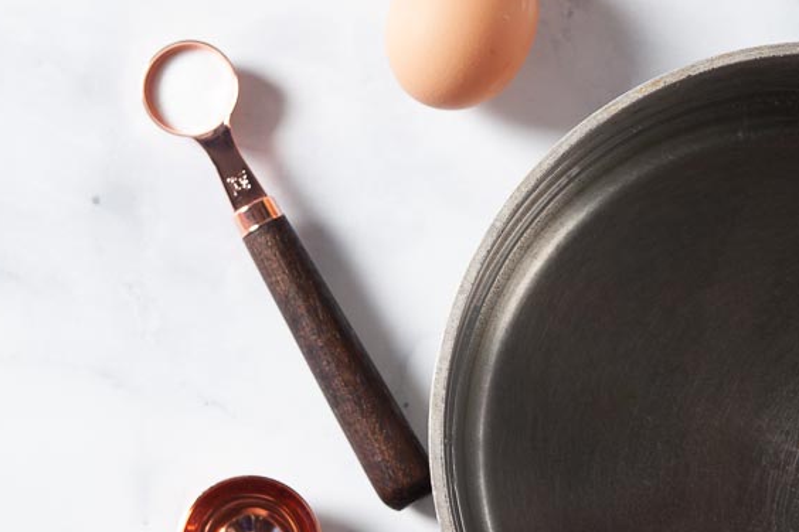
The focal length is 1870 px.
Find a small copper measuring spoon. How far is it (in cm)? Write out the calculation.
Position in the image: (289, 270)
Opposite edges: (166, 50), (412, 500)
Apparent size = √((412 − 166)² + (500 − 50)²) = 513 px
True size ≈ 16.2 cm
Distance = focal length × true size ÷ apparent size = 1870 × 16.2 ÷ 513 = 59.1 cm
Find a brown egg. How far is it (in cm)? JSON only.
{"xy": [462, 19], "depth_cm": 56.8}
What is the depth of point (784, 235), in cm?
60.1
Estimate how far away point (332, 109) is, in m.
0.61
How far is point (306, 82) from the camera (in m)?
0.61
